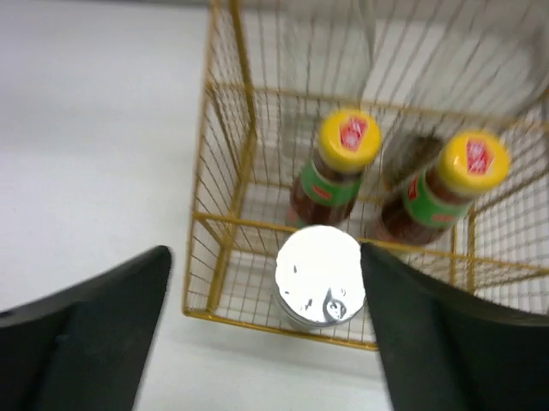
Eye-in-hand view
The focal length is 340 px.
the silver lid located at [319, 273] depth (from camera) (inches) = 8
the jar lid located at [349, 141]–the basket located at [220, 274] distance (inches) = 10
